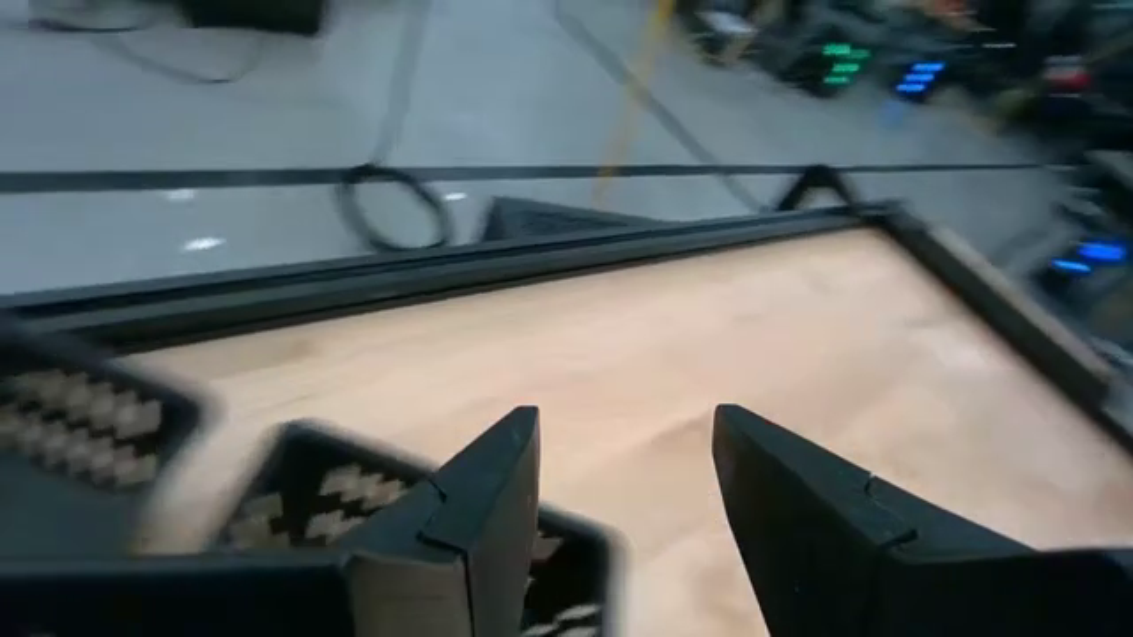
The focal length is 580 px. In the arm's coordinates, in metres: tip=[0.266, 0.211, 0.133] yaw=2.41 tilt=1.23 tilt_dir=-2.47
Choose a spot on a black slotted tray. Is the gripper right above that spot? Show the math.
Black slotted tray: at (96, 423)
Spot straight below the gripper: below the picture
Gap right in the picture ~ -0.117 m
Gap up in the picture ~ 0.036 m
Picture right, in the arm's axes = (cos(yaw), sin(yaw)) = (cos(2.41), sin(2.41)) = (-0.744, 0.668)
Picture up, in the arm's axes = (-sin(yaw), cos(yaw)) = (-0.668, -0.744)
Move = gap right * picture right + gap up * picture up = -0.117 * (-0.744, 0.668) + 0.036 * (-0.668, -0.744) = (0.063, -0.105) m
Target = tip + move = (0.266, 0.211) + (0.063, -0.105) = (0.329, 0.106) m
Distance to move = sqrt(0.063**2 + (-0.105)**2) = 0.122 m
Lined up (within 0.02 m)? 0.122 >= 0.02, so no
